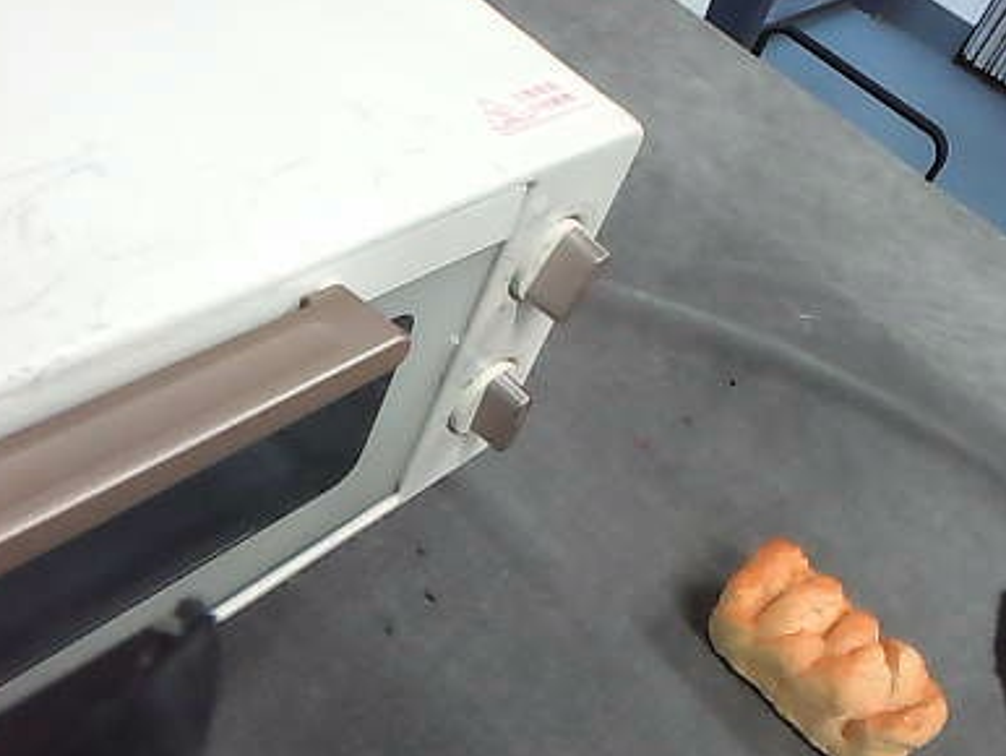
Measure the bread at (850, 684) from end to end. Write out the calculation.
Real size ≈ 10.1 cm
Endpoints: (733, 578), (919, 746)
Size in pixels = √((919 − 733)² + (746 − 578)²) = 251 px
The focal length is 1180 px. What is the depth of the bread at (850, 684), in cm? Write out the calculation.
Distance from the camera = focal length × real size / size in pixels = 1180 × 10.1 / 251 = 47.5 cm
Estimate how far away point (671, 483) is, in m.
0.60
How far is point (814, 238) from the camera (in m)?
0.83
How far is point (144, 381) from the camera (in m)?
0.27
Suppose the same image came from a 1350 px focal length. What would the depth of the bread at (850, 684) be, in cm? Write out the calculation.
Distance from the camera = focal length × real size / size in pixels = 1350 × 10.1 / 251 = 54.3 cm
